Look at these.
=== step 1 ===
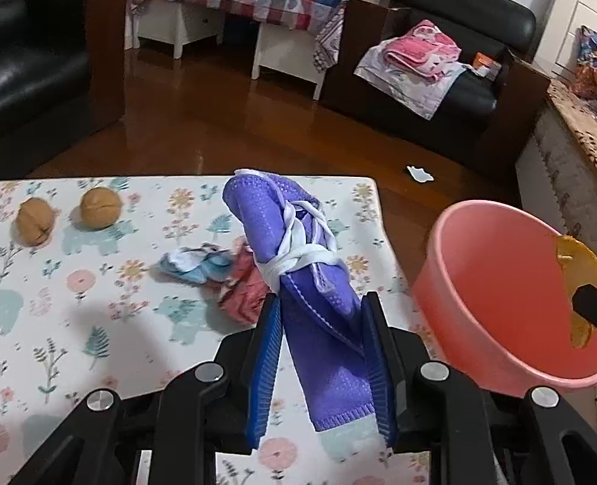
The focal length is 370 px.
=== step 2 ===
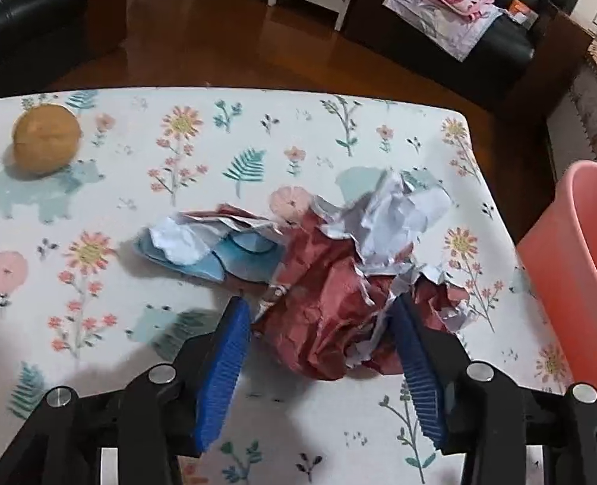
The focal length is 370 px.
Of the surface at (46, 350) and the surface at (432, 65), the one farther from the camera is the surface at (432, 65).
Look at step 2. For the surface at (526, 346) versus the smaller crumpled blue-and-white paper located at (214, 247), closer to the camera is the smaller crumpled blue-and-white paper located at (214, 247).
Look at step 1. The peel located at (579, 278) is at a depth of 0.176 metres.
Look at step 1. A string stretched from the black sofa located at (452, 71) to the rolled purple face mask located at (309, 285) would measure 1.511 metres.
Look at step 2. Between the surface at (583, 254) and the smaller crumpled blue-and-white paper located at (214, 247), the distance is 0.176 metres.
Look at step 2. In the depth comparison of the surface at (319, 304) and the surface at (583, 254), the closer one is the surface at (319, 304).
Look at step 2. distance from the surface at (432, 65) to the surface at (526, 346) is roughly 1.396 metres
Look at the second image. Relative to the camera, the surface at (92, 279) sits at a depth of 0.132 metres.
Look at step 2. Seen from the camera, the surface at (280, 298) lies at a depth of 0.120 metres.
